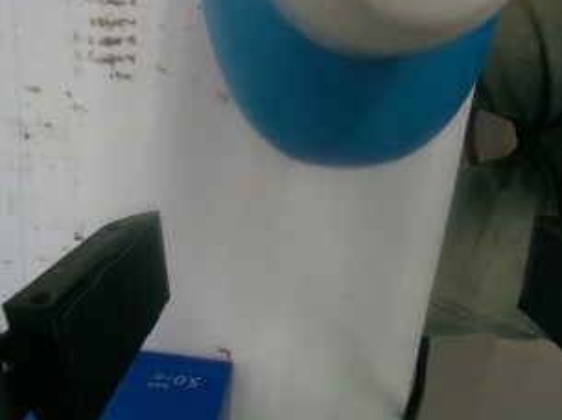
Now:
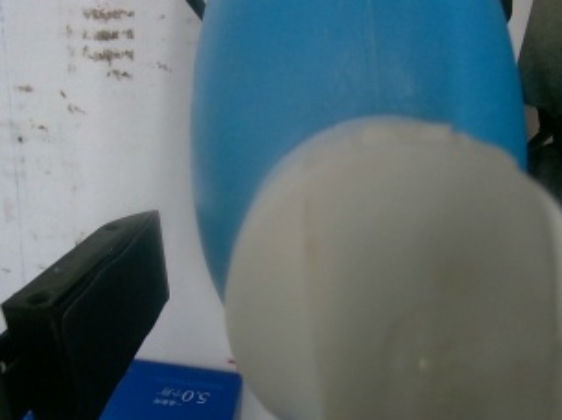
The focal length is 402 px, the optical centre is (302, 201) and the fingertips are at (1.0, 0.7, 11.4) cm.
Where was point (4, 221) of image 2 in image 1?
[7, 214]
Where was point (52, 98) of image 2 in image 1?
[58, 98]
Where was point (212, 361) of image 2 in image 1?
[204, 351]
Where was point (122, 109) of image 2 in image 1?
[122, 108]
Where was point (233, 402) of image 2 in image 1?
[223, 386]
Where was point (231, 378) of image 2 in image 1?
[222, 366]
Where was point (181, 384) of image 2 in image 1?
[173, 369]
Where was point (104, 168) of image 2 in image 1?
[104, 163]
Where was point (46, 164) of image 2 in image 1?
[50, 159]
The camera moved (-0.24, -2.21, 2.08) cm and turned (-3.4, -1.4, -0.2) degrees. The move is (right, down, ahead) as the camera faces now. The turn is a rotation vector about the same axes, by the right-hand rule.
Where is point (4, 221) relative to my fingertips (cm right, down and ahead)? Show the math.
Same point in image 1: (7, 214)
Lens distortion: small
Without the rotation = (7, 214) rotated by (3.4, 1.4, 0.2) degrees = (22, 189)
Shift in y = 189 − 221 = -32 px
Pixels from centre = 189 − 201 = -12 px
Depth = (focal length × move down − pixels from centre × move ahead) / shift = (402 × (-2.21) − (-12) × 2.08) / (-32) = (-888.42 − (-24.96)) / (-32) = -863.46 / (-32) = 27.0 cm
Right of the camera ≈ -20.3 cm
Down from the camera ≈ 1.4 cm
Offset = (right, down, depth) − fingertips = (-20.3, 1.4, 27.0) − (1.0, 0.7, 11.4) = (-21.3, 0.7, 15.6) cm
Is that point where the fingertips would close? no
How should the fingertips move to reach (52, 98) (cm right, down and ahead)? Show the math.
Same point in image 1: (58, 98)
Lens distortion: small
Without the rotation = (58, 98) rotated by (3.4, 1.4, 0.2) degrees = (68, 73)
Shift in y = 73 − 98 = -25 px
Pixels from centre = 73 − 201 = -128 px
Depth = (focal length × move down − pixels from centre × move ahead) / shift = (402 × (-2.21) − (-128) × 2.08) / (-25) = (-888.42 − (-266.24)) / (-25) = -622.18 / (-25) = 24.9 cm
Right of the camera ≈ -15.7 cm
Down from the camera ≈ -6.4 cm
Offset = (right, down, depth) − fingertips = (-15.7, -6.4, 24.9) − (1.0, 0.7, 11.4) = (-16.7, -7.1, 13.5) cm
Is that point where the fingertips would close? no
